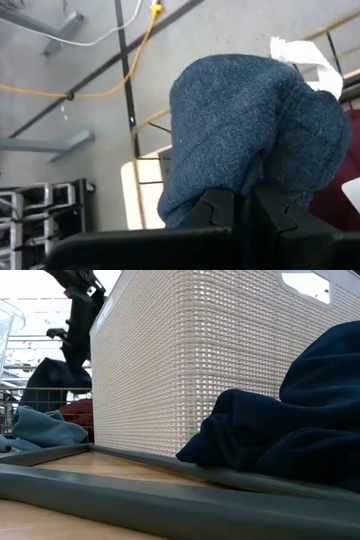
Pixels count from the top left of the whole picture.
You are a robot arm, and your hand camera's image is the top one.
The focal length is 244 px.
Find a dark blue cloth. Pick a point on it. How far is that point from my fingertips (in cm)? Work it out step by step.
Where the fingertips would meet: at (238, 179), depth: about 11.0 cm
Dark blue cloth: at (229, 176), depth: about 8.6 cm
Ahead = object depth - fingertip depth = 8.6 - 11.0 = -2.4 cm
Right of the fingertips: about -0.6 cm
Down from the fingertips: about -0.5 cm
Distance = sqrt(ahead^2 + right^2 + down^2) = sqrt((-2.4)^2 + (-0.6)^2 + (-0.5)^2) = 2.5 cm
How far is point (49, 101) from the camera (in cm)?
247.9
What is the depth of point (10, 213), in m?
1.45
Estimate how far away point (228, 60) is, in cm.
10.1
